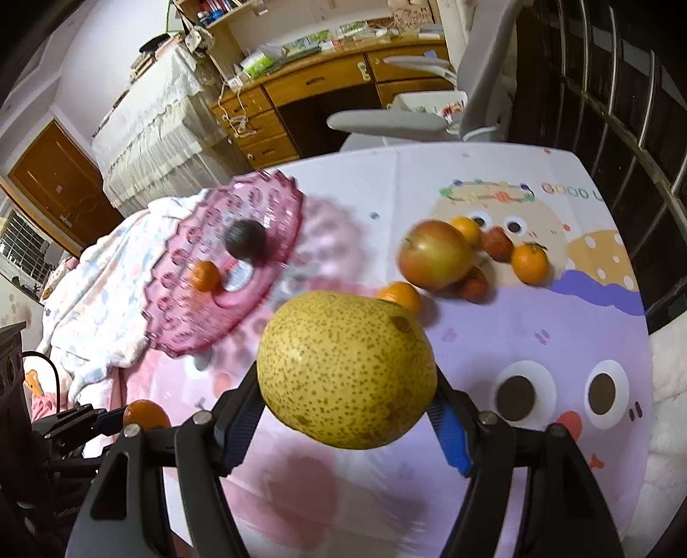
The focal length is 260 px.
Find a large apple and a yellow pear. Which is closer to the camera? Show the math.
Large apple: pixel (435, 256), depth ≈ 19.9 cm
Yellow pear: pixel (347, 368), depth ≈ 7.2 cm
Comparison: 7.2 < 19.9
Closer to the camera: yellow pear
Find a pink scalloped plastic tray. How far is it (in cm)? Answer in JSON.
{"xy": [187, 320], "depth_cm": 30.5}
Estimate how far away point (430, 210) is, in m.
0.293
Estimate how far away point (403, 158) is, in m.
0.353
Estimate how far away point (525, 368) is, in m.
0.185
